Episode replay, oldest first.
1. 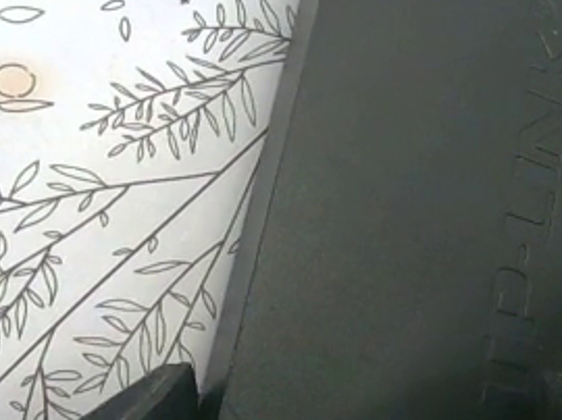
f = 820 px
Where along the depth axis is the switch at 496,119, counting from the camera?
about 15.7 cm
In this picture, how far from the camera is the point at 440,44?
about 15.8 cm
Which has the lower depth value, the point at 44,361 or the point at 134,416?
the point at 134,416
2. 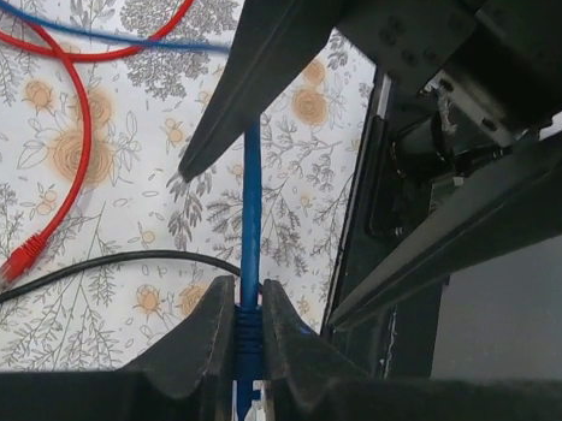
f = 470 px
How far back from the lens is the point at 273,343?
about 9.3 cm
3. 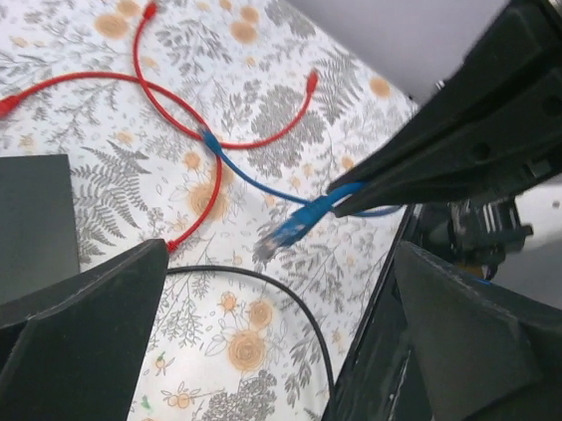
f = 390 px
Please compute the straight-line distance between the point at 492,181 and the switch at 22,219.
about 38.4 cm
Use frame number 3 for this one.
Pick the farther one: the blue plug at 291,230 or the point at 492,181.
the point at 492,181
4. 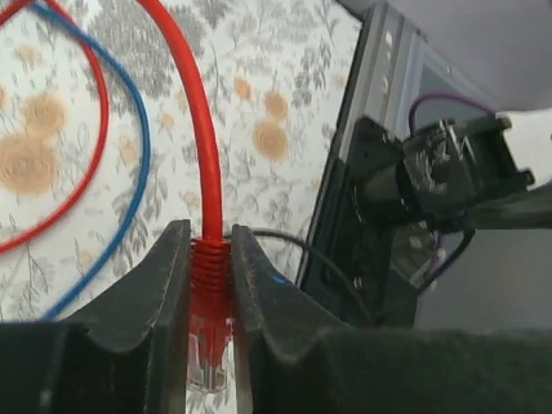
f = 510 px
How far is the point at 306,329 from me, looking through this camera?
about 7.6 cm
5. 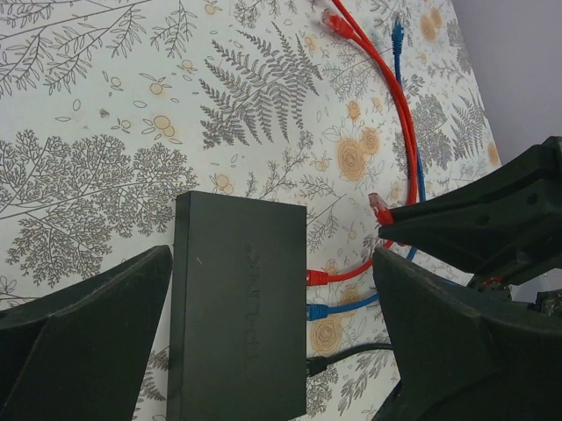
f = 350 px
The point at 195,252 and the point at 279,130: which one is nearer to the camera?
the point at 195,252
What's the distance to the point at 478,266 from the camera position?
about 26.3 cm
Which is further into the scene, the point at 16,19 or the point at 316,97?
the point at 316,97
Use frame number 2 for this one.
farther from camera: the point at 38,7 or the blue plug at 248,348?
the point at 38,7
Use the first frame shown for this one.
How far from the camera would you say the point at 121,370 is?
about 15.8 cm
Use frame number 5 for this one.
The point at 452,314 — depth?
about 8.3 cm
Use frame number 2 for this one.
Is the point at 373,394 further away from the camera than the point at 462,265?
no
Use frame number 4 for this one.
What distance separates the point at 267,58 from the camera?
about 49.9 cm
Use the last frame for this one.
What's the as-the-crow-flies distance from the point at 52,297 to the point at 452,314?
about 10.2 cm
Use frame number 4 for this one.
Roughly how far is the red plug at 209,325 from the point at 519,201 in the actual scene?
about 8.5 cm
